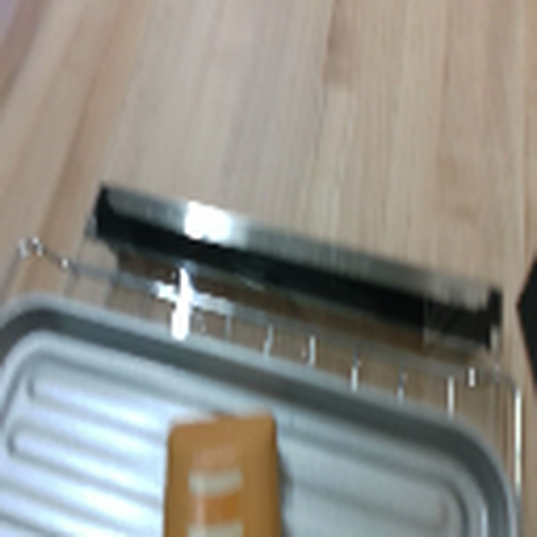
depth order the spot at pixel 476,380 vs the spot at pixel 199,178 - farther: The spot at pixel 199,178.
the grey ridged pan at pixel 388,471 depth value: 250mm.
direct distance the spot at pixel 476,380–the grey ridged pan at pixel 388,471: 71mm.
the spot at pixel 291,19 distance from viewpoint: 463mm.
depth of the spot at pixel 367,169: 382mm.
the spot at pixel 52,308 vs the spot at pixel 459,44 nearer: The spot at pixel 52,308.
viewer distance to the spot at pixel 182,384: 262mm.
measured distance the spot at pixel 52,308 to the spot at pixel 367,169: 227mm.
